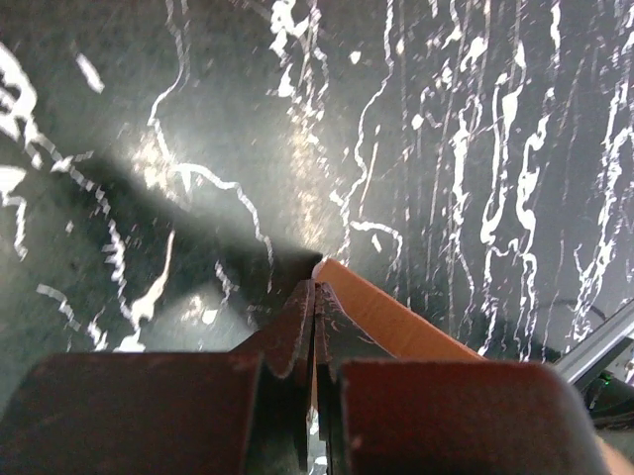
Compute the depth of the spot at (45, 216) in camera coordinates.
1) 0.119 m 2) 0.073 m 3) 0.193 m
1) 0.119 m
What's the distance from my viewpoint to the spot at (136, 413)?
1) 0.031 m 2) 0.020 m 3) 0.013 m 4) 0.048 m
1) 0.031 m
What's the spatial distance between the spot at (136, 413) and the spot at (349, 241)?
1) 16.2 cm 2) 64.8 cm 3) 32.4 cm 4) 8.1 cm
1) 16.2 cm
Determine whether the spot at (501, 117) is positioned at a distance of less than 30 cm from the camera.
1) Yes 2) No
1) Yes
